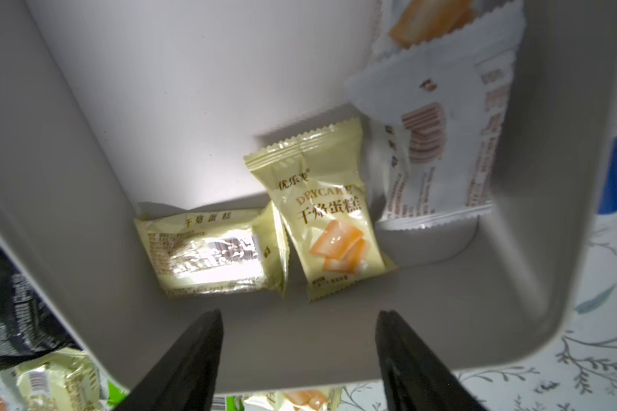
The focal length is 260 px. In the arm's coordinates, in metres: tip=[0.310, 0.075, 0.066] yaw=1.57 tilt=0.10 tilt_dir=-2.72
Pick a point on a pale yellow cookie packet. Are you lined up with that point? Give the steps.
Pale yellow cookie packet: pixel (306, 169)
Spot straight below the gripper: (306, 254)
Gap right in the image ≈ 0.000 m
Gap up in the image ≈ 0.042 m
Image right, in the arm's axes = (cos(yaw), sin(yaw)) = (cos(1.57), sin(1.57)) = (0.001, 1.000)
Image up, in the arm's axes = (-sin(yaw), cos(yaw)) = (-1.000, 0.001)
Move = gap right × image right + gap up × image up = 0.000 × (0.001, 1.000) + 0.042 × (-1.000, 0.001) = (-0.042, 0.000) m
New position = tip + move = (0.310, 0.075) + (-0.042, 0.000) = (0.268, 0.075) m
Distance to move = √((-0.042)² + 0.000²) = 0.042 m
Lined up (within 0.02 m)? 0.042 ≥ 0.02, so no
